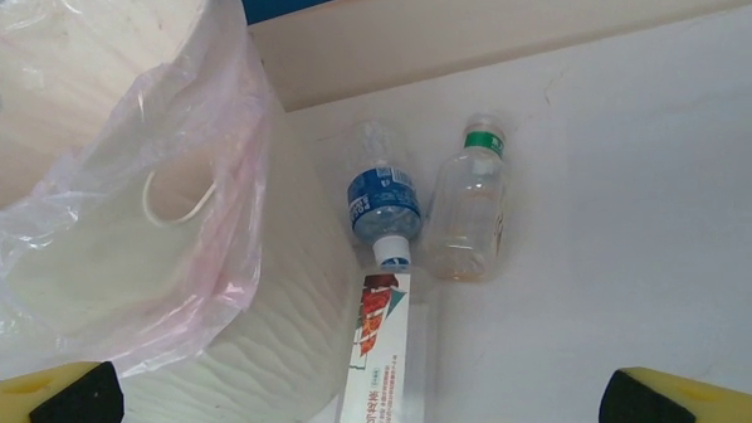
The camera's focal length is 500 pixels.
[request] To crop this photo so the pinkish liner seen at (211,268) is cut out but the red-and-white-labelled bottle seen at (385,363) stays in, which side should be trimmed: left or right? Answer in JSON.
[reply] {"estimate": "left"}
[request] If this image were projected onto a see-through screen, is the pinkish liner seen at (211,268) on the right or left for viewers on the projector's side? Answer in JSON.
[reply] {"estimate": "left"}
